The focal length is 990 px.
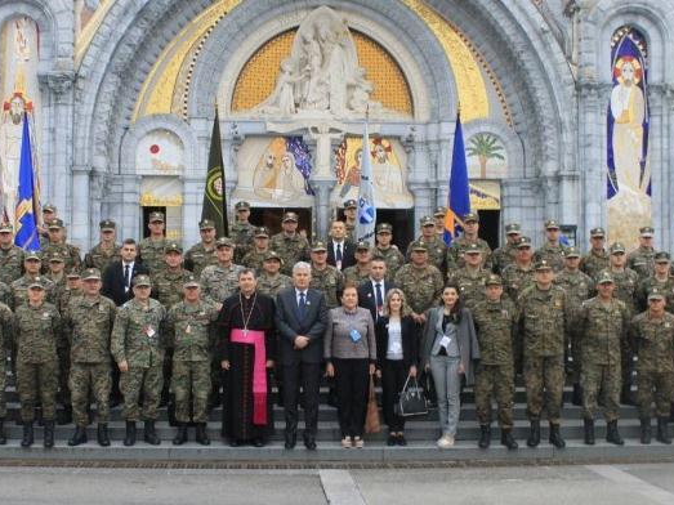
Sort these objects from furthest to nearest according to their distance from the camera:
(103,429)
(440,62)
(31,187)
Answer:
(440,62) → (31,187) → (103,429)

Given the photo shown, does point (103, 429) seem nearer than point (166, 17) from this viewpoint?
Yes

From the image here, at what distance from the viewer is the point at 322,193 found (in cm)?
2023

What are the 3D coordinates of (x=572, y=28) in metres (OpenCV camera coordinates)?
(4.69, -4.44, 19.68)

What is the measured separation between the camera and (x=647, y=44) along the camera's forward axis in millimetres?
19881

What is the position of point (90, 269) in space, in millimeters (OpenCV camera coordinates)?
(-2555, 181, 10177)

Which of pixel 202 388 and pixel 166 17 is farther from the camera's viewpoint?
pixel 166 17

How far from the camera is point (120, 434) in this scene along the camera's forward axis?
10393 mm

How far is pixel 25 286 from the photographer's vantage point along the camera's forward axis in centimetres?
1065

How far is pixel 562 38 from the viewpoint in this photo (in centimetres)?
1974

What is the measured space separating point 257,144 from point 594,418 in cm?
1140

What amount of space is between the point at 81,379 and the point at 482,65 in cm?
1302

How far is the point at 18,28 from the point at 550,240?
1149 centimetres

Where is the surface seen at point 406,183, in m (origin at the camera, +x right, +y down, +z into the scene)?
(1.46, -1.45, 20.71)

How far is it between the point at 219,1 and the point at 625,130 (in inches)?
337

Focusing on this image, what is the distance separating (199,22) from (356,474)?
1291cm

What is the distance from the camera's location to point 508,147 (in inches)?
809

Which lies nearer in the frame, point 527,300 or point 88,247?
point 527,300

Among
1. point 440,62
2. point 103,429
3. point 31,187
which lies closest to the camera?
point 103,429

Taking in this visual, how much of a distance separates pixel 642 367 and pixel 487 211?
10.4 m

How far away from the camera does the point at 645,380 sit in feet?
34.5

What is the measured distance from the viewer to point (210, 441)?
1026 centimetres

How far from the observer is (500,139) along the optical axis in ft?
67.4
